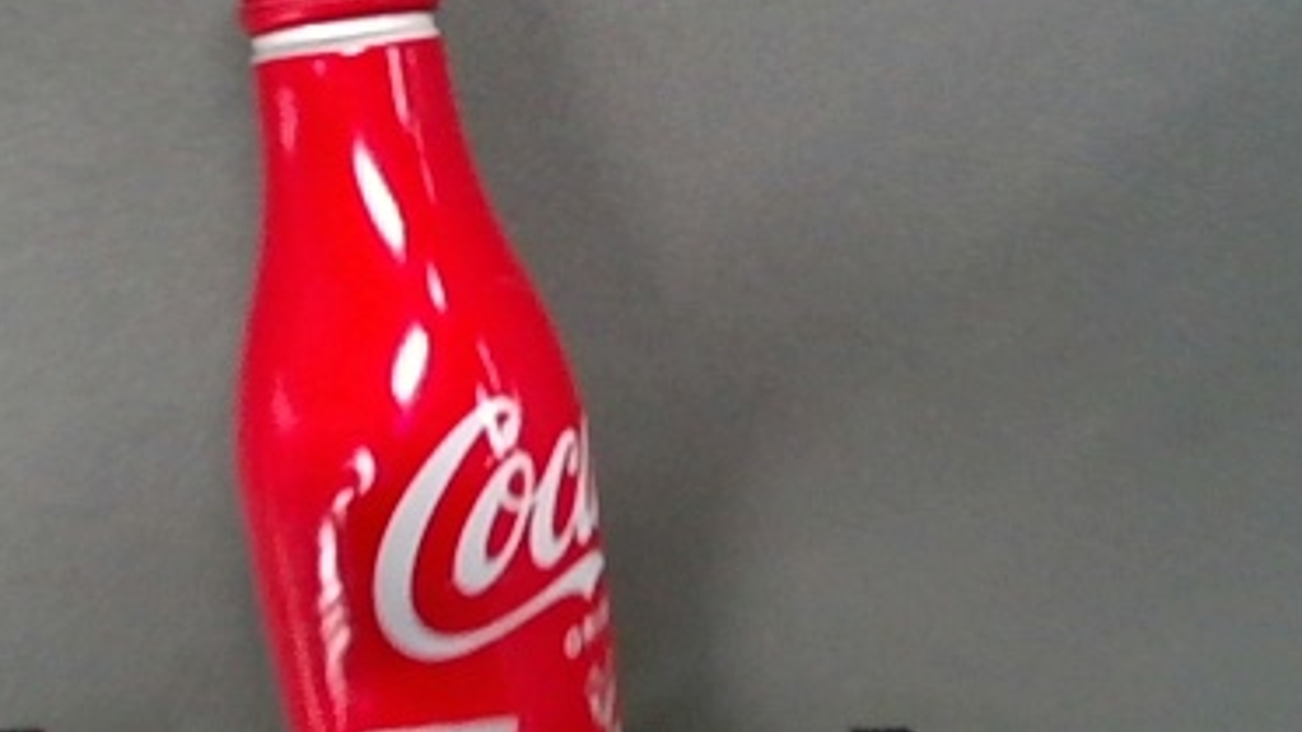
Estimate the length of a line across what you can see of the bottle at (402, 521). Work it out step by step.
True size ≈ 4.9 cm
Edge pixels: (250, 542), (597, 495)
Size in pixels = √((597 - 250)² + (542 - 495)²) = 350 px
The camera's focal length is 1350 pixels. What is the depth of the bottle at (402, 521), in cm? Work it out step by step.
Depth = focal length × true size / size in pixels = 1350 × 4.9 / 350 = 18.9 cm
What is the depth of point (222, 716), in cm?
23.5
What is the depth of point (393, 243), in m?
0.18
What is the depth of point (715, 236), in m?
0.22
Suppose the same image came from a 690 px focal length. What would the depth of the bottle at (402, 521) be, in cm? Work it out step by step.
Depth = focal length × true size / size in pixels = 690 × 4.9 / 350 = 9.7 cm
